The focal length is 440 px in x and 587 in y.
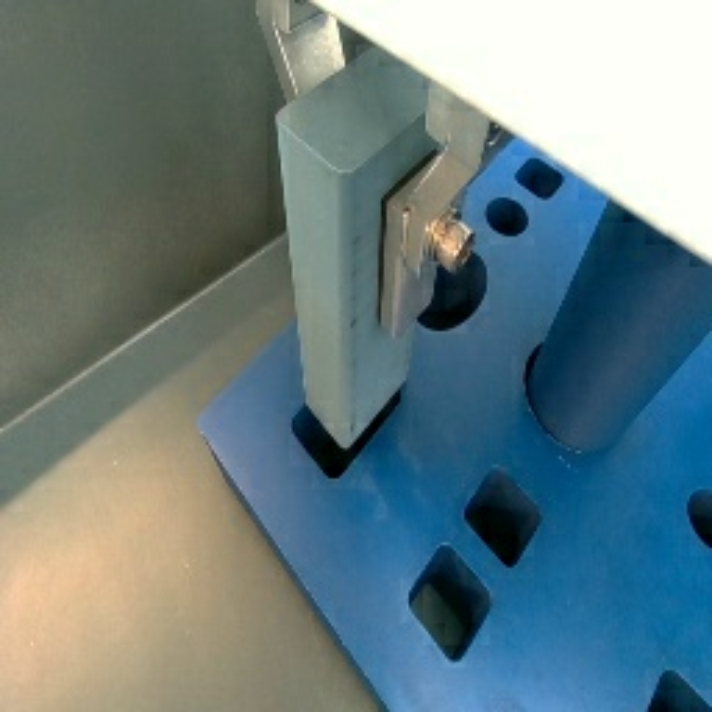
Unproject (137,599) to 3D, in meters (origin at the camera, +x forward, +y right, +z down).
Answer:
(0.203, -0.099, 0.086)

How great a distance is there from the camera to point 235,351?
10.23 inches

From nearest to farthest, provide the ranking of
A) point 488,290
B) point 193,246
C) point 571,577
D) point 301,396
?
point 571,577, point 301,396, point 488,290, point 193,246

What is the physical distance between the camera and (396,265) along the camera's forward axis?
0.119 m

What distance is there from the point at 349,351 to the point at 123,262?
0.173 metres

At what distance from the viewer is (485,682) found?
0.468 ft

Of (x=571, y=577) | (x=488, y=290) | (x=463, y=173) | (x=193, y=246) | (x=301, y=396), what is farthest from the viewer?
(x=193, y=246)

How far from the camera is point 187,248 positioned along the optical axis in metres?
0.266

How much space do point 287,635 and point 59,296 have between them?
0.180m

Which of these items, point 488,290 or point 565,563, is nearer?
point 565,563

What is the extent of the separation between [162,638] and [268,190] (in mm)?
200

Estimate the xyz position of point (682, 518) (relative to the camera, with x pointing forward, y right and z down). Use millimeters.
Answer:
(163, 127, 46)

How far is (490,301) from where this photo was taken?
0.686 feet

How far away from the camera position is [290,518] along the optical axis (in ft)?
0.549

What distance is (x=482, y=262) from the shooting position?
220 mm

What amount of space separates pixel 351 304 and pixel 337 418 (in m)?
0.048

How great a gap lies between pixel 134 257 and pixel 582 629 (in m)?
0.254

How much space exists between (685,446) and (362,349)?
0.140 meters

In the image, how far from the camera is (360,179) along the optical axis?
0.329 ft

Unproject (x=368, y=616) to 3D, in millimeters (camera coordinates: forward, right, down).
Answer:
(152, 7, 69)

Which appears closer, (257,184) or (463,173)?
(463,173)

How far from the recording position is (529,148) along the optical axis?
10.07 inches

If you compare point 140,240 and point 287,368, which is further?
point 140,240
